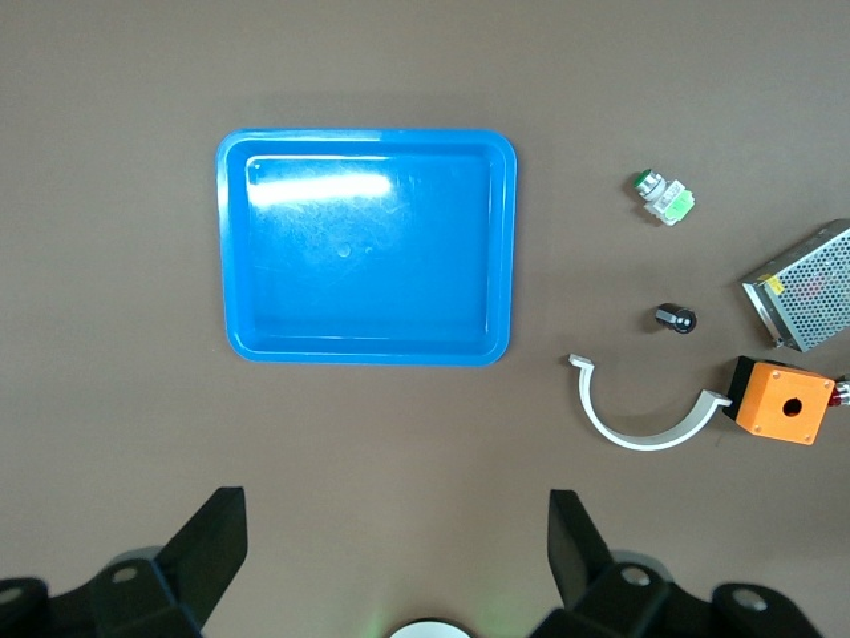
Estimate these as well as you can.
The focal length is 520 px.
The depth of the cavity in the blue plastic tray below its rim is 1.2 inches.
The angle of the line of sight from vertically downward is 11 degrees.
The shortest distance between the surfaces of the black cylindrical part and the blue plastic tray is 6.6 inches.
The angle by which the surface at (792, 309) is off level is 7 degrees.
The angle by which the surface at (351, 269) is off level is 0 degrees.
